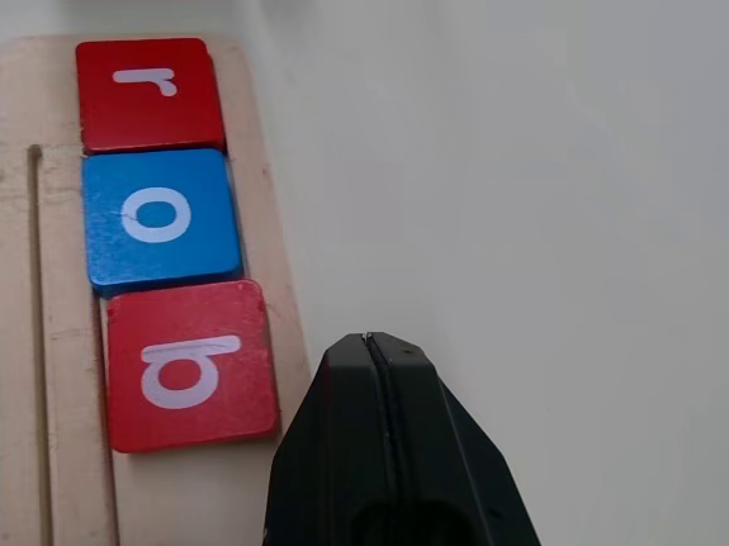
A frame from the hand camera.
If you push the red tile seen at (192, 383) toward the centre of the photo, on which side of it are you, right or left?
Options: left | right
left
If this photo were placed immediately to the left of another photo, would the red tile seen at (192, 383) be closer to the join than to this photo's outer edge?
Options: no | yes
no
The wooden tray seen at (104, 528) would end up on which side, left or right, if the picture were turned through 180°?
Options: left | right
right
